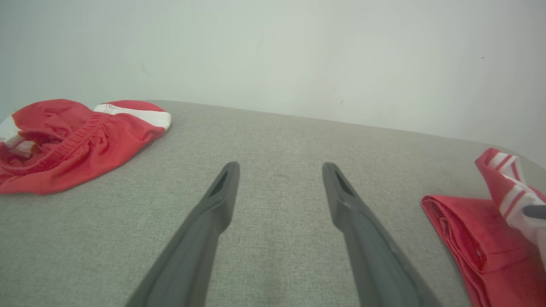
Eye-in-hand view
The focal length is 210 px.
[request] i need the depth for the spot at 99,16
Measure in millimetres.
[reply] It's about 505 millimetres away.
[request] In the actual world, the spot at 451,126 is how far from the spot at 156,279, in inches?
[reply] roughly 36.1 inches
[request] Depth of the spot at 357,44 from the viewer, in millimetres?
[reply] Maybe 558 millimetres.
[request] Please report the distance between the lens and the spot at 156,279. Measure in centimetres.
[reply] Roughly 5.5 centimetres from the viewpoint.
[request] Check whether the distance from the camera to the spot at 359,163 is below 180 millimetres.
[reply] no
